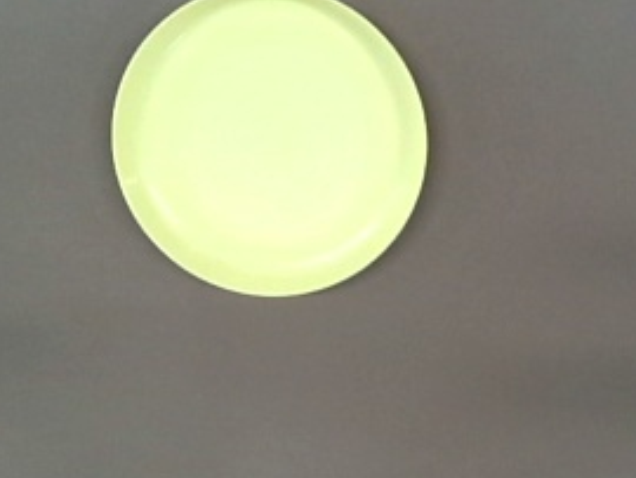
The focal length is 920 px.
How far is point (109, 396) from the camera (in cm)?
60.4
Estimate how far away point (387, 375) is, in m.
0.596
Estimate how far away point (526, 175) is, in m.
0.556
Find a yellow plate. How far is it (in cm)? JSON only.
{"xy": [269, 114], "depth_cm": 54.4}
